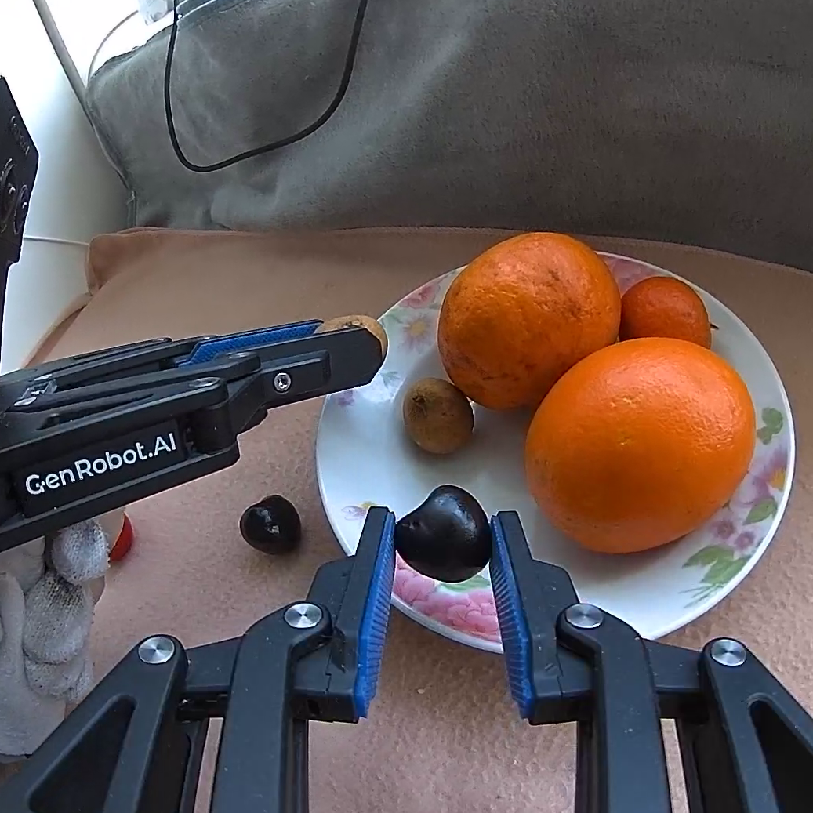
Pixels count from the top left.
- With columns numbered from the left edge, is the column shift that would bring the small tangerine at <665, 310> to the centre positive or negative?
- negative
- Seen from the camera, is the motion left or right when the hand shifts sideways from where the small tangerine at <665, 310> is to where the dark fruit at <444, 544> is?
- left
